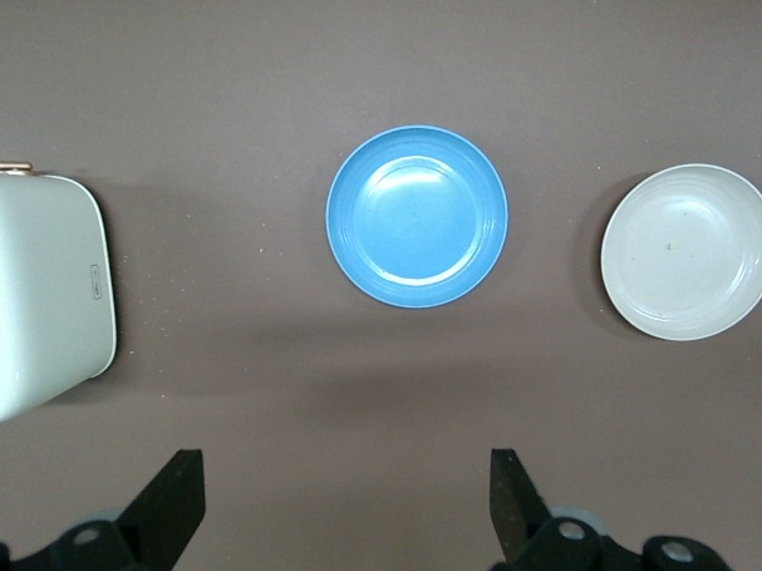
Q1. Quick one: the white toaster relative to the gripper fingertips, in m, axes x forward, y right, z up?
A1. (0.273, -0.294, 0.019)

